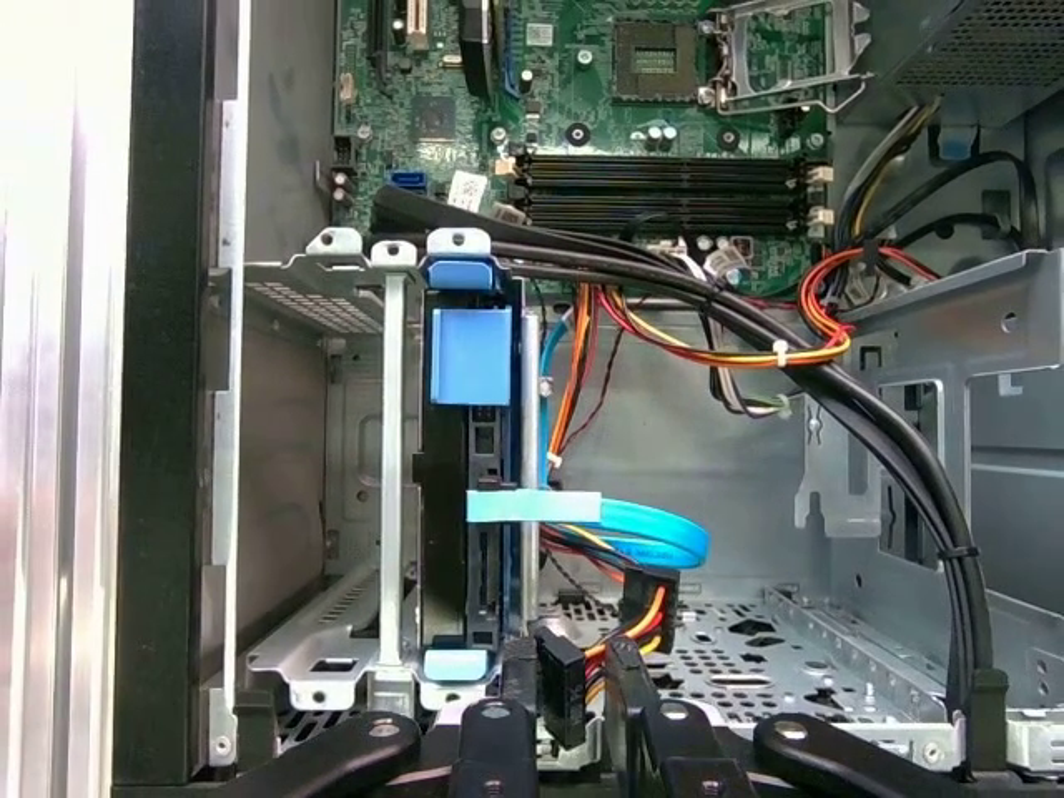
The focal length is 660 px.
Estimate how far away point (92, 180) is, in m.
0.339
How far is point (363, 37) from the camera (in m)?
0.324
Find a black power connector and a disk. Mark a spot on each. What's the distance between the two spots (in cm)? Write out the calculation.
Black power connector: at (559, 682), depth ≈ 14.9 cm
Disk: at (472, 549), depth ≈ 18.3 cm
Difference in the image plane ≈ 3.2 cm
Depth difference = 18.3 - 14.9 = 3.4 cm
Total distance = √(difference in the image plane² + depth difference²) = √(3.2² + 3.4²) = 4.7 cm
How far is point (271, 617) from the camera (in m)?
0.240
